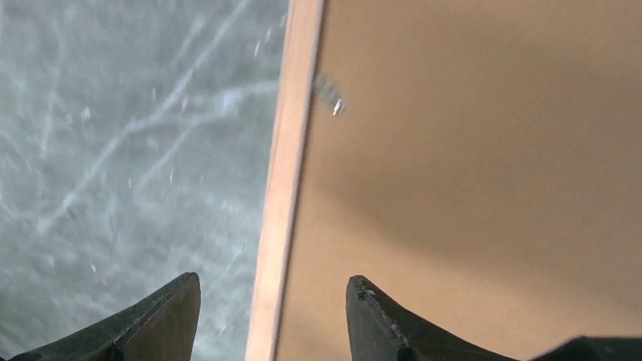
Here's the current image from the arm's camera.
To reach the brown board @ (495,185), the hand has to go right.
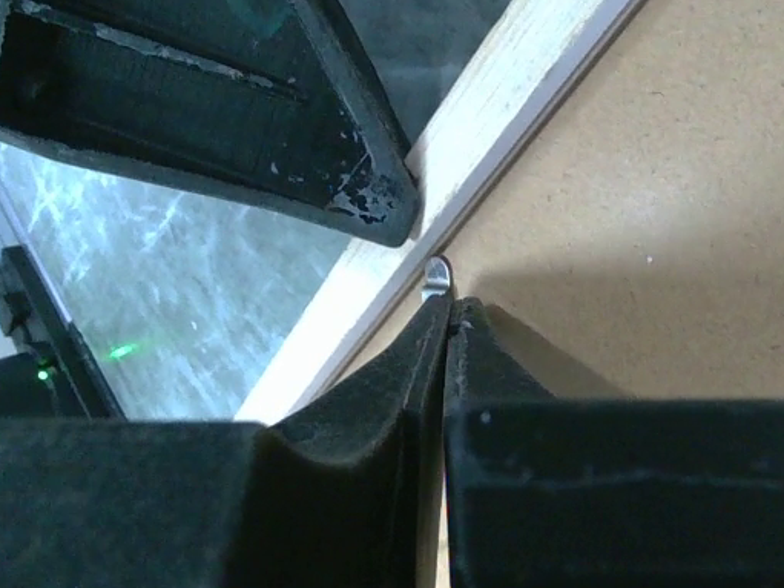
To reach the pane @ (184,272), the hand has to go left.
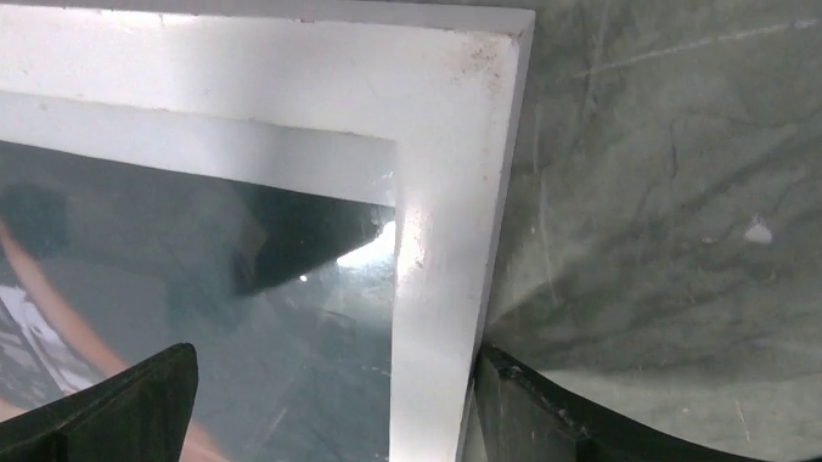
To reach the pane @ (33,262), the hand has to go left.
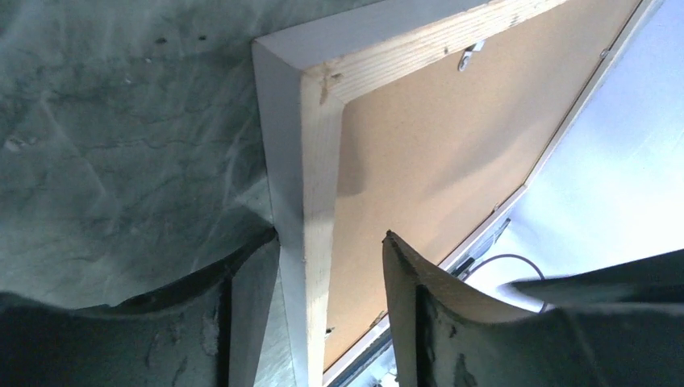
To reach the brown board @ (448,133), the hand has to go right.
